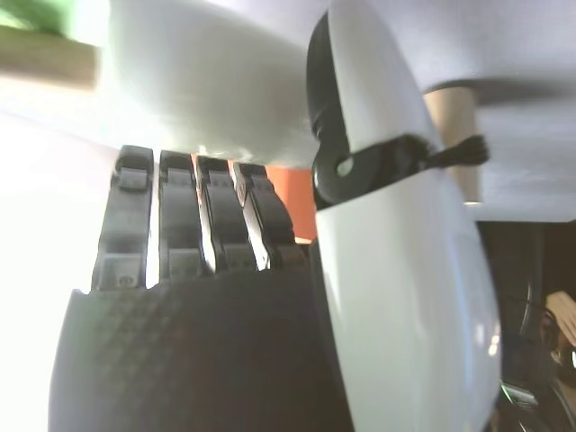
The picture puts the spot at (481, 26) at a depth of 0.117 m.
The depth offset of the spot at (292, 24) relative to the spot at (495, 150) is -0.115 m.
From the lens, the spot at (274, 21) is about 0.125 m away.
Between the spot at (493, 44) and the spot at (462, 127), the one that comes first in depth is the spot at (493, 44).
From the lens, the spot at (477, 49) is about 0.130 m away.
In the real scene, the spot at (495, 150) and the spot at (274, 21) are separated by 0.221 m, point to point.
